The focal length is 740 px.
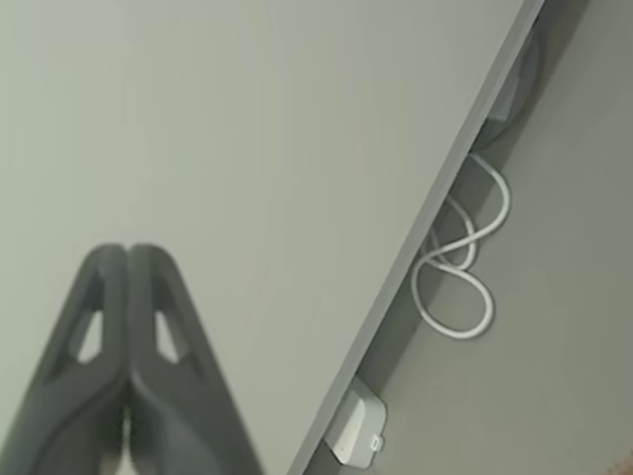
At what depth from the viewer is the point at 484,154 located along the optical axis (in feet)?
2.990

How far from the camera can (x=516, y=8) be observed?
0.772 m

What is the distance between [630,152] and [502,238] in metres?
0.168

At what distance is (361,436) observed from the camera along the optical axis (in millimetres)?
981

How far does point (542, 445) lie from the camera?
744mm

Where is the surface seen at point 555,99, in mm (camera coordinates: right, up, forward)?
(237, 142, 826)

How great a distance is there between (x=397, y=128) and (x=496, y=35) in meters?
0.128

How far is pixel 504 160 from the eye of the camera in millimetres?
880

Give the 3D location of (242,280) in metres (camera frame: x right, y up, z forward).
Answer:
(-0.085, -0.049, 0.841)

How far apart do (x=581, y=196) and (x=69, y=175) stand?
494 mm

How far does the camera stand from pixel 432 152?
32.53 inches

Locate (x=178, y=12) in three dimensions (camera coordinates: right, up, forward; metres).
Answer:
(-0.128, 0.210, 0.673)

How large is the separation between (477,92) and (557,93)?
0.272 feet

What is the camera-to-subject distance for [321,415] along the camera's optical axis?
0.969 metres

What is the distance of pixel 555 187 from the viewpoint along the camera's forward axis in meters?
0.800

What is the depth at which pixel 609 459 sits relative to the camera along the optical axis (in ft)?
2.215
